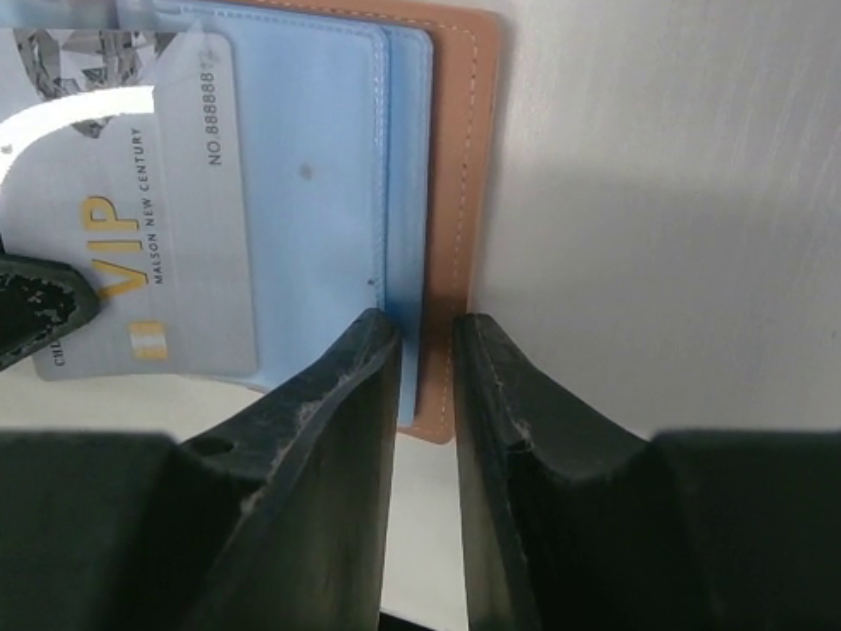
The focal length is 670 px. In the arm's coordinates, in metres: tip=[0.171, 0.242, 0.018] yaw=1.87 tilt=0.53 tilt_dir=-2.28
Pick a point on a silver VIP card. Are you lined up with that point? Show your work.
Silver VIP card: at (108, 137)
Where the gripper would land: (431, 317)
Error right in the picture ≈ -0.069 m
Error up in the picture ≈ 0.040 m
Picture right, in the arm's axes = (cos(yaw), sin(yaw)) = (cos(1.87), sin(1.87)) = (-0.295, 0.956)
Picture up, in the arm's axes = (-sin(yaw), cos(yaw)) = (-0.956, -0.295)
Move = error right * picture right + error up * picture up = -0.069 * (-0.295, 0.956) + 0.040 * (-0.956, -0.295) = (-0.018, -0.078) m
Target = tip + move = (0.171, 0.242) + (-0.018, -0.078) = (0.153, 0.164) m
Length of the move = sqrt((-0.018)^2 + (-0.078)^2) = 0.080 m
Lined up (within 0.02 m)? 0.080 >= 0.02, so no
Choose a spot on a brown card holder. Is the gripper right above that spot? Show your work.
Brown card holder: at (465, 35)
Where the gripper would land: (431, 317)
Error right in the picture ≈ 0.007 m
Error up in the picture ≈ 0.063 m
Picture right, in the arm's axes = (cos(yaw), sin(yaw)) = (cos(1.87), sin(1.87)) = (-0.295, 0.956)
Picture up, in the arm's axes = (-sin(yaw), cos(yaw)) = (-0.956, -0.295)
Move = error right * picture right + error up * picture up = 0.007 * (-0.295, 0.956) + 0.063 * (-0.956, -0.295) = (-0.062, -0.012) m
Target = tip + move = (0.171, 0.242) + (-0.062, -0.012) = (0.109, 0.230) m
Length of the move = sqrt((-0.062)^2 + (-0.012)^2) = 0.063 m
Lined up (within 0.02 m)? 0.063 >= 0.02, so no
